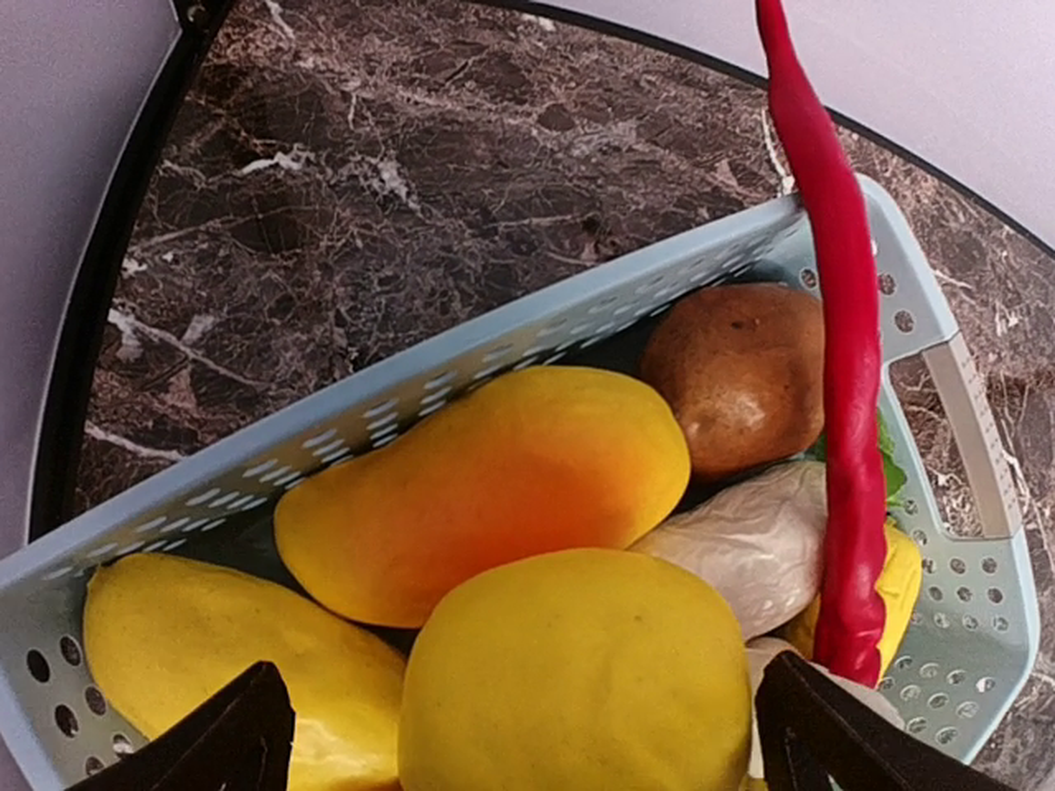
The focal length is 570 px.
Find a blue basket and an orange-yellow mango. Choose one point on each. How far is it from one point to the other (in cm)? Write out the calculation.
Blue basket: pixel (495, 338), depth: about 11.8 cm
Orange-yellow mango: pixel (487, 486), depth: about 13.6 cm
Gap across the image: about 3.4 cm
Depth gap = 13.6 - 11.8 = 1.8 cm
Total distance = sqrt(gap across the image^2 + depth gap^2) = sqrt(3.4^2 + 1.8^2) = 3.8 cm
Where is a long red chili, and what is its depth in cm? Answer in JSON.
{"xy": [833, 330], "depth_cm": 13.4}
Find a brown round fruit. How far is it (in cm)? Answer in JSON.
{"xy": [742, 371], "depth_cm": 16.5}
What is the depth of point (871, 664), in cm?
14.4
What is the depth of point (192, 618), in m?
0.111
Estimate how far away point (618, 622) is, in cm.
8.9
